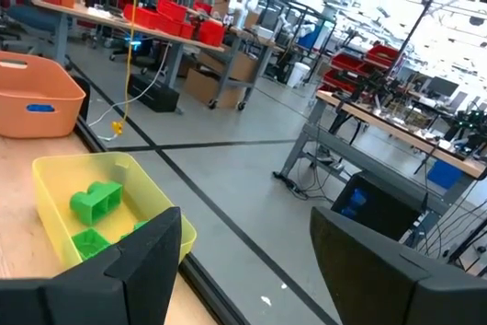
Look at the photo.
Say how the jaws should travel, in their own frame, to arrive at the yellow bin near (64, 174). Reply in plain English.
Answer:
In the end effector's own frame, reaching the yellow bin near (64, 174) takes a move of 20.3 cm left, 8.3 cm down and 25.0 cm forward.
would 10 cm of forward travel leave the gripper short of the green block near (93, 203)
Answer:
yes
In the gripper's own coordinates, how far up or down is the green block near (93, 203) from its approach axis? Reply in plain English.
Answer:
For the arm to point straight at the green block near (93, 203), its up/down shift in the tool frame is 11.2 cm down.
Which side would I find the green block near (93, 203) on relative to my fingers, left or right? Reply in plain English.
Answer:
To center on the green block near (93, 203), the arm must translate left.
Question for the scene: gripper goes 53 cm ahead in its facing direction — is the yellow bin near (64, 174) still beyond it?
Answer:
no
